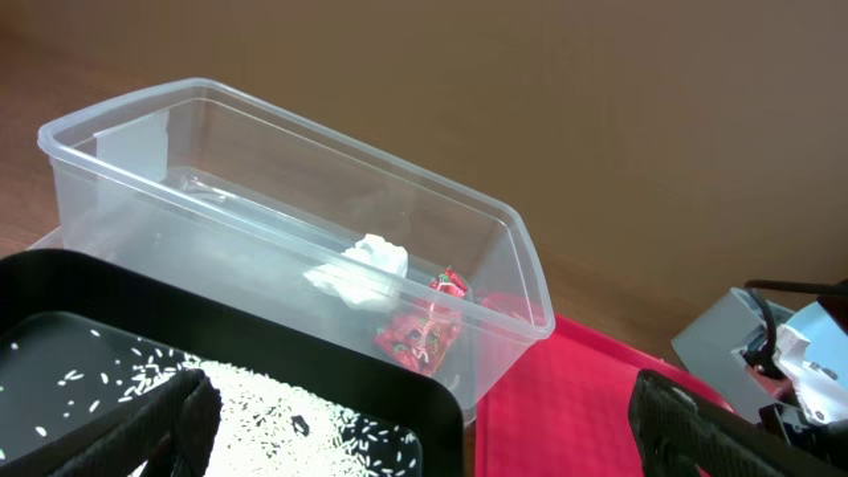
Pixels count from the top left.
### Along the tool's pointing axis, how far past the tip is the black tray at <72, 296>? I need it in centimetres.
14.2 centimetres

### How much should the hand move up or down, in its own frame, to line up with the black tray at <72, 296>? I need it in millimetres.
70 millimetres down

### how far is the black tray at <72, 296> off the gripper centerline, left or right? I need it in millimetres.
211 millimetres to the left

